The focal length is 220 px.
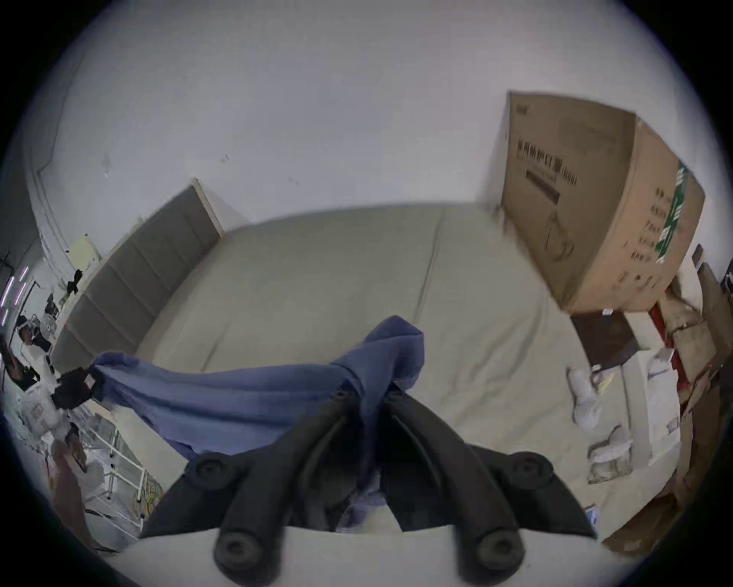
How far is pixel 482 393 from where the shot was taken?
338mm

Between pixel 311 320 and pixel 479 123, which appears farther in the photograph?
pixel 479 123

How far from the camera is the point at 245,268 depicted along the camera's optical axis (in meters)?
0.75

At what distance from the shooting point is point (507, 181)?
2.293 feet

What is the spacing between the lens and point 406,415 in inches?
3.04

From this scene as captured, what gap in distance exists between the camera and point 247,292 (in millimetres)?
646

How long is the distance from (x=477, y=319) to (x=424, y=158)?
67.1 cm

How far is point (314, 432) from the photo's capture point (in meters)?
0.07

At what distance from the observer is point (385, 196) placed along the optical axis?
89.6cm

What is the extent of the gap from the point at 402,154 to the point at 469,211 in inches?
14.00

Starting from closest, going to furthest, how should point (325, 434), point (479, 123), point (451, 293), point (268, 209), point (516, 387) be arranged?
point (325, 434) < point (516, 387) < point (451, 293) < point (479, 123) < point (268, 209)

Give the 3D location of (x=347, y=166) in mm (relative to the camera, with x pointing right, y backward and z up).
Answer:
(-81, -812, 537)

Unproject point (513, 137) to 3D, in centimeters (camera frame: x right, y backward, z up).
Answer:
(55.2, -54.7, 58.5)

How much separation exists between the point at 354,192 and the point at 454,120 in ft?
1.73

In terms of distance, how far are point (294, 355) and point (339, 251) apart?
379 millimetres

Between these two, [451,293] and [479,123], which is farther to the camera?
[479,123]

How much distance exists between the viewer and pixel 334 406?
0.09 meters

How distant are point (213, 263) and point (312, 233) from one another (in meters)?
0.51

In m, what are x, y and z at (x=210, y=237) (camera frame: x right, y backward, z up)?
(-0.895, -1.010, 0.323)

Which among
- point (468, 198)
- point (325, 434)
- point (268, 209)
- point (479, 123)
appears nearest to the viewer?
point (325, 434)

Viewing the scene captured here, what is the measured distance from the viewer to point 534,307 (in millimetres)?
436

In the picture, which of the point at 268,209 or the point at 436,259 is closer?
the point at 436,259

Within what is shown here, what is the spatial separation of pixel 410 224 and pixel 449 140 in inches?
15.25
